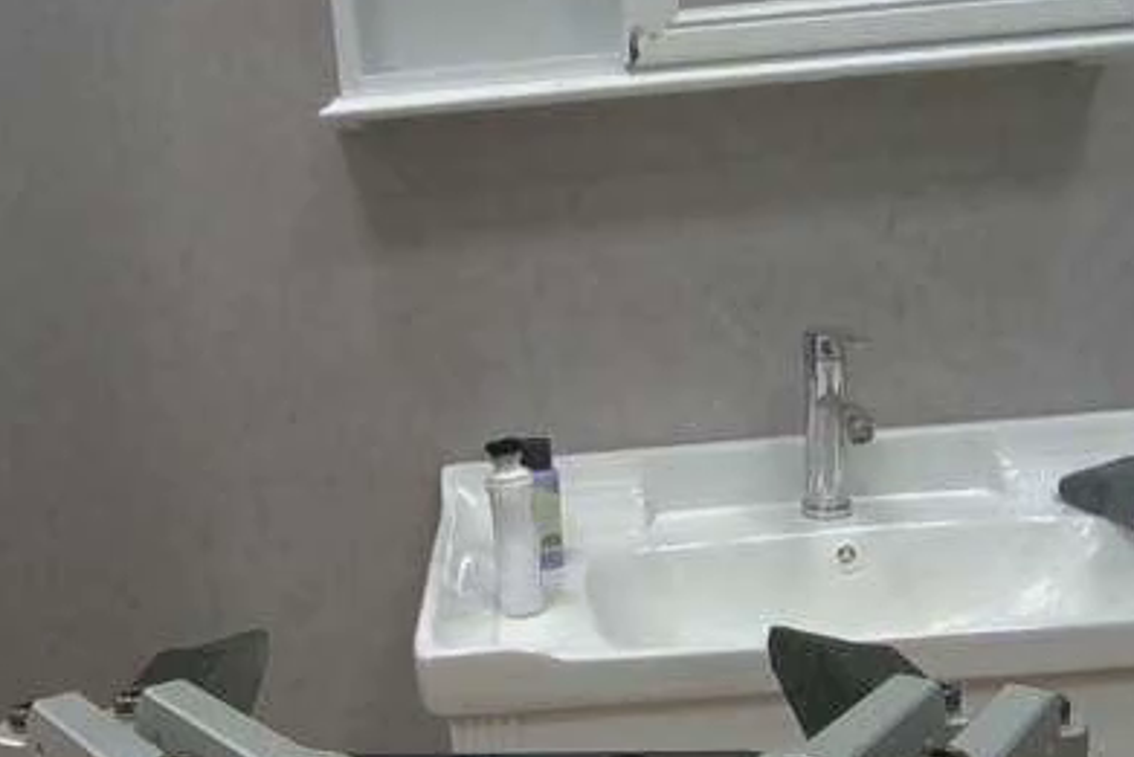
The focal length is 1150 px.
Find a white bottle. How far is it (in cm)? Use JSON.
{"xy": [511, 485], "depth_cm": 92.2}
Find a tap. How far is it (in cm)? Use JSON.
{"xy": [842, 422], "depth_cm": 112.6}
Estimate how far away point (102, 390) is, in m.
1.23
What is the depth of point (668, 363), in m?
1.20
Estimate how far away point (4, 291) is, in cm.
121.1
